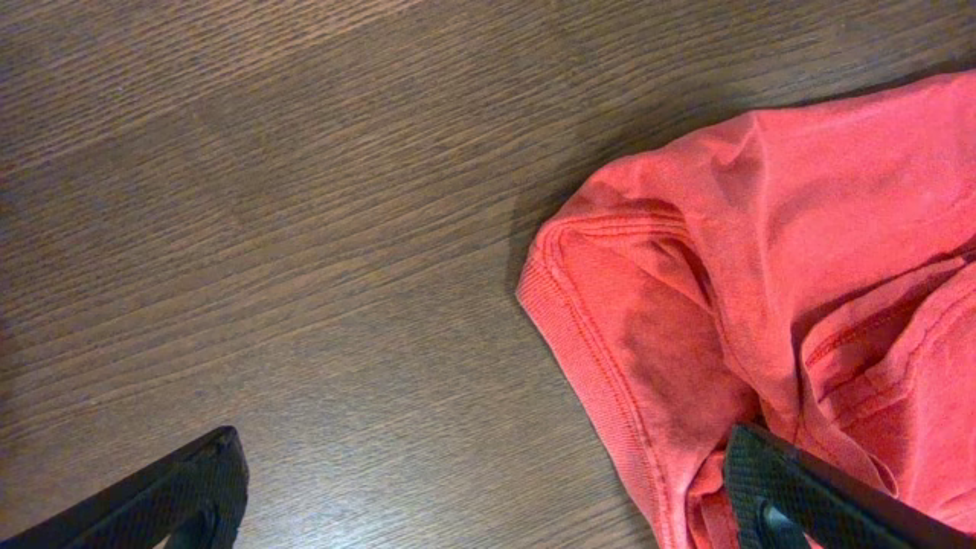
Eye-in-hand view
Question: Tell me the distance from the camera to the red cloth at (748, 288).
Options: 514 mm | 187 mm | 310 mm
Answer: 187 mm

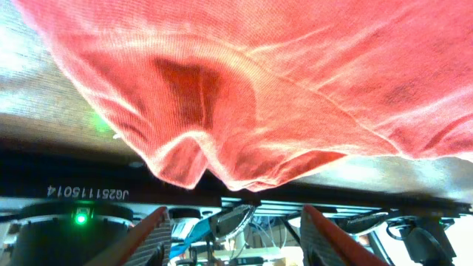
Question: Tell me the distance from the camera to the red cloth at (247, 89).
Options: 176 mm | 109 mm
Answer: 109 mm

